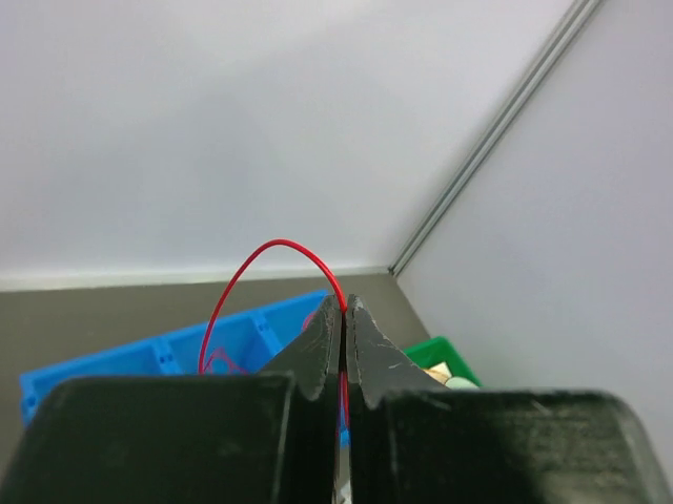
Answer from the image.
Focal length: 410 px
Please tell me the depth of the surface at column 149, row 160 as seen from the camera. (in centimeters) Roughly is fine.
61 cm
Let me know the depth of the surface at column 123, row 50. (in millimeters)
492 mm
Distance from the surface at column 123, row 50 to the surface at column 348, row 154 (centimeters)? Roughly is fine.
39 cm
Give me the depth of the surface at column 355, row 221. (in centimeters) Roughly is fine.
92 cm
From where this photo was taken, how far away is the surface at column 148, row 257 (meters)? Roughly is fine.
0.75 m
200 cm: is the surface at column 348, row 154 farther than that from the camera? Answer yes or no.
no
